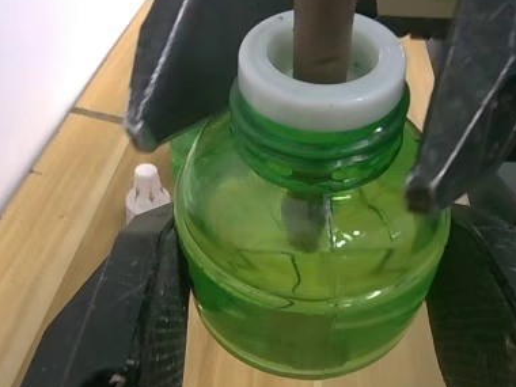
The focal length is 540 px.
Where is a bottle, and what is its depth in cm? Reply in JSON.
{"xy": [311, 261], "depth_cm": 7.0}
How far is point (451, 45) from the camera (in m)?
0.068
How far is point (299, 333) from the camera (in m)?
0.075
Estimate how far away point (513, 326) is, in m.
0.062
